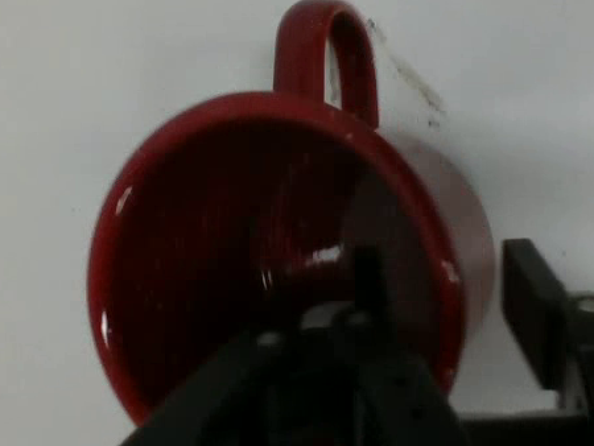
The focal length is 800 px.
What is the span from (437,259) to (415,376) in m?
0.05

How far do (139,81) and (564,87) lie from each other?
159 mm

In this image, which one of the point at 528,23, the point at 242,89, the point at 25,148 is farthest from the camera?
the point at 25,148

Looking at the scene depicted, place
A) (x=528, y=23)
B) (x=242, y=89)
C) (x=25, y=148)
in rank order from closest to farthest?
(x=528, y=23) → (x=242, y=89) → (x=25, y=148)

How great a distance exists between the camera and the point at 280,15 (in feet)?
0.95

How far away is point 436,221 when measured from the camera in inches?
6.65

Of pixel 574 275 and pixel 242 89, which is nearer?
pixel 574 275

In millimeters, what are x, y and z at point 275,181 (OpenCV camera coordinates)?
(-7, -12, 238)

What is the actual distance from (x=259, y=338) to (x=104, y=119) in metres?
0.20

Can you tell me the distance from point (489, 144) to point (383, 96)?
4.1cm

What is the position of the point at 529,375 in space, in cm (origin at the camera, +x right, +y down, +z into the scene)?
(7.9, 5.2, 27.2)

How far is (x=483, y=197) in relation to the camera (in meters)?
0.27

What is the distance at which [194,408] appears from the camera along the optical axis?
0.405 feet

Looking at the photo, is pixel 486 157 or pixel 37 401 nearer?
pixel 486 157

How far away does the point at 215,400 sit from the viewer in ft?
0.41

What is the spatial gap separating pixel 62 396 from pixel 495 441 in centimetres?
25.5

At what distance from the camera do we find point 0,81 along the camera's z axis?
338 millimetres

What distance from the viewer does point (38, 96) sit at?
33.1 centimetres

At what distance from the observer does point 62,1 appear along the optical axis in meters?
0.33

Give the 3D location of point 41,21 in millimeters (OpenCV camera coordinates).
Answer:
(-104, -83, 329)

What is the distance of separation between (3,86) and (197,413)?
0.838 ft

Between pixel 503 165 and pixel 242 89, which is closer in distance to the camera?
pixel 503 165

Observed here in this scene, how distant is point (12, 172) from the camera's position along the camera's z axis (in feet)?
1.11
